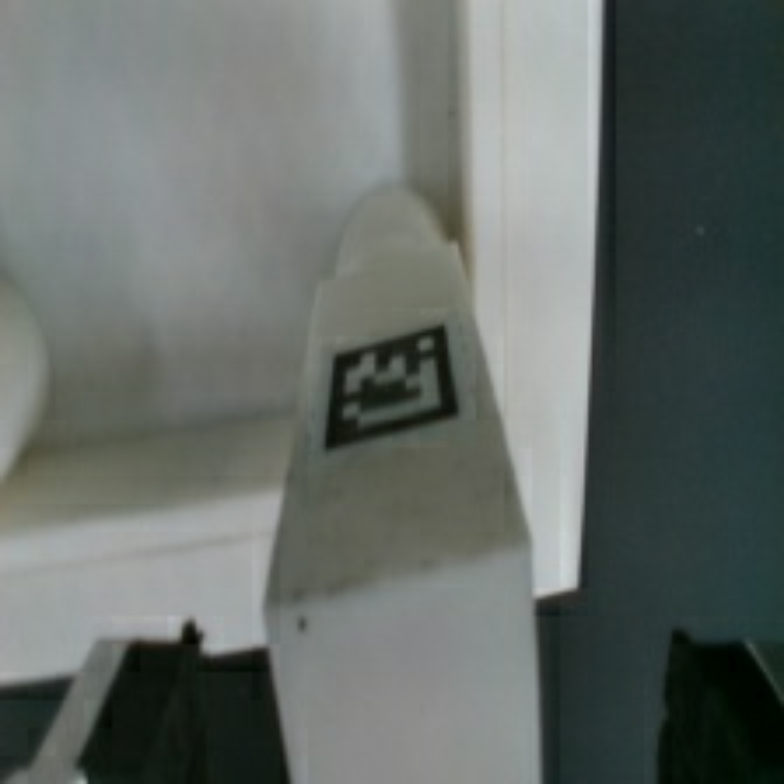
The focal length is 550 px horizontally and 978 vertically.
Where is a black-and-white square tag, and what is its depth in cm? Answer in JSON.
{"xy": [407, 383], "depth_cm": 9.1}
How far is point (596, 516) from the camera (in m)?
0.183
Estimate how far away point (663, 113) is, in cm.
15.1
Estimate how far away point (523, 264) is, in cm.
12.8
